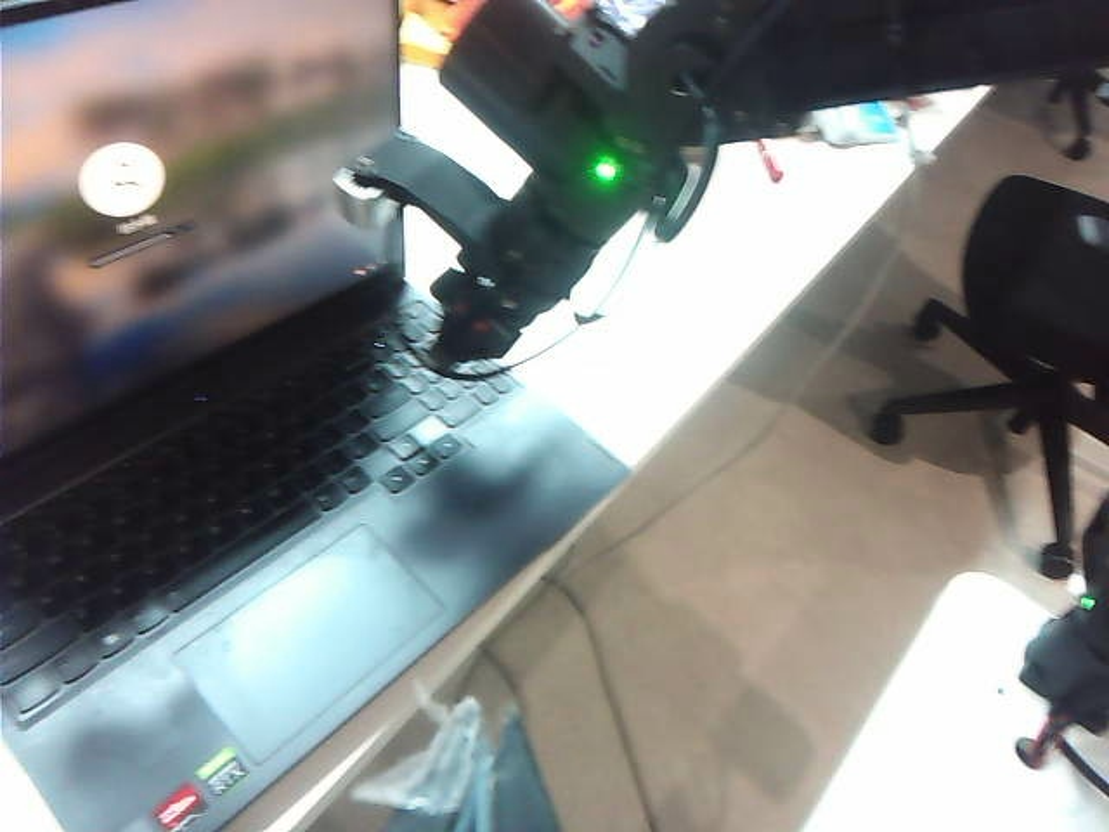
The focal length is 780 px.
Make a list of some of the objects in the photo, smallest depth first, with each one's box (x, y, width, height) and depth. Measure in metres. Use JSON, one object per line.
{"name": "gray laptop", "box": [0, 0, 626, 832], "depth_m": 0.469}
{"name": "black office chair", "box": [870, 177, 239, 400], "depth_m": 1.344}

